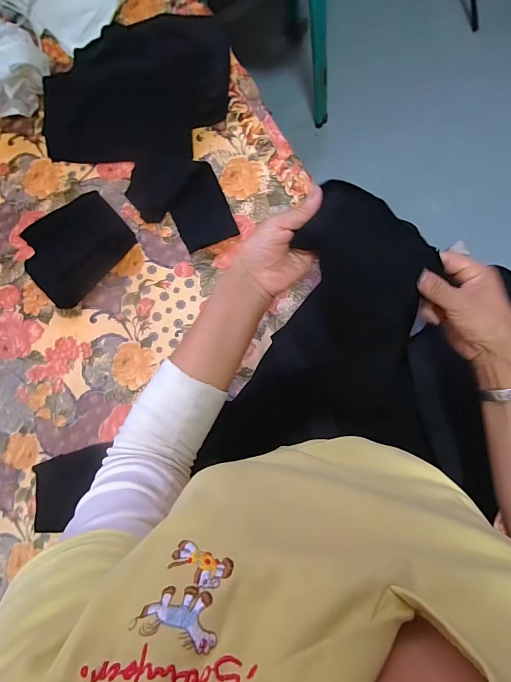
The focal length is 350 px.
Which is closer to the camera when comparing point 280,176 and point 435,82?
point 280,176

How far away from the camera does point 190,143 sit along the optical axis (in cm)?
63.0

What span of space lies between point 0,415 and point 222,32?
0.786 meters

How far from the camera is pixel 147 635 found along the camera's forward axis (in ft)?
0.461

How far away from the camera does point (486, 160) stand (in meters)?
1.567

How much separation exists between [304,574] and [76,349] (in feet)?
1.882

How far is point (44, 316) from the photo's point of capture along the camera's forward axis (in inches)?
24.82

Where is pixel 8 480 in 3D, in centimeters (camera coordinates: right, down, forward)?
(-44.1, 24.8, 61.8)

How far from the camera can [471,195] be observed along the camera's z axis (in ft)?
5.554

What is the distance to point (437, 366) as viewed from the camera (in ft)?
1.612

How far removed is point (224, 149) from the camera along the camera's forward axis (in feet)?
2.040

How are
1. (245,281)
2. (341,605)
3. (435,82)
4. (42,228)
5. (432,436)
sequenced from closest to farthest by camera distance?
(341,605) < (245,281) < (432,436) < (42,228) < (435,82)

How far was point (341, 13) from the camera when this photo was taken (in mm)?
1312

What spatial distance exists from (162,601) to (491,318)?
1.107 ft

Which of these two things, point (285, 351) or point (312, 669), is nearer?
point (312, 669)

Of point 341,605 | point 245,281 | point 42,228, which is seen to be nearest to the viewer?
point 341,605

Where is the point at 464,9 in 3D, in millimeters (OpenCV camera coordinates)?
(728, -1158, 1212)

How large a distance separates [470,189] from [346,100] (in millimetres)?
726

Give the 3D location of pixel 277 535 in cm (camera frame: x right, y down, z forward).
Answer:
(1.2, 10.5, 18.7)

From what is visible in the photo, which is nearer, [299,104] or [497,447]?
[497,447]

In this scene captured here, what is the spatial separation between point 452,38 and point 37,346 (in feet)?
5.637

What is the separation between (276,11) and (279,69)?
16.6 cm

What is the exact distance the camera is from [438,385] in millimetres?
483
